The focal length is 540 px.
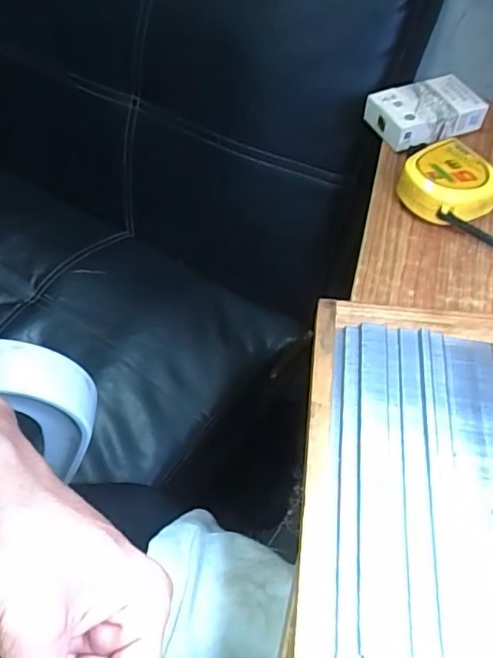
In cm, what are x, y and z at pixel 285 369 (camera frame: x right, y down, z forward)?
(5.9, 6.3, 82.8)

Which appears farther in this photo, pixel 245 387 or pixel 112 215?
pixel 112 215

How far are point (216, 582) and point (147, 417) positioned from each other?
336 mm

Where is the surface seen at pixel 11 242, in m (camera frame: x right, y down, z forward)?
(-0.414, -0.151, 0.964)

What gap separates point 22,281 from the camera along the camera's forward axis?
34.13 inches

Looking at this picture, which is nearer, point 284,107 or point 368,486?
point 368,486

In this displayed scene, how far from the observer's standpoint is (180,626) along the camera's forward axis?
39.4 centimetres

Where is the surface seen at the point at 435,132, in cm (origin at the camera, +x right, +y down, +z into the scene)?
(16.0, -16.6, 47.6)

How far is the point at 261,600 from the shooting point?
41.4cm

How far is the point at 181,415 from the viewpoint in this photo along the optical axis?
28.88 inches

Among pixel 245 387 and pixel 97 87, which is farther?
pixel 97 87

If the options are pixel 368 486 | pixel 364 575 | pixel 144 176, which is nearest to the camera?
pixel 364 575

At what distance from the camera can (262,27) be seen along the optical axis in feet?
2.415

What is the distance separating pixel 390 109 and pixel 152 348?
45.4cm

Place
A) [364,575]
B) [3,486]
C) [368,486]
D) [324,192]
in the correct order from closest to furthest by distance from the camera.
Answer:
1. [3,486]
2. [364,575]
3. [368,486]
4. [324,192]

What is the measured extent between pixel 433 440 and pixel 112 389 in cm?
52.0

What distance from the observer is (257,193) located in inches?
32.10

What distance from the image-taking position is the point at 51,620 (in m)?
0.200

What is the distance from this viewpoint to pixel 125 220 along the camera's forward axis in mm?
999

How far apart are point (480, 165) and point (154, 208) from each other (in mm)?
632

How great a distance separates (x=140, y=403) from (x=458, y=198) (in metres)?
0.492

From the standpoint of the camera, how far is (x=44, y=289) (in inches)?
33.09

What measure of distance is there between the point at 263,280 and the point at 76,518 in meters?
0.692
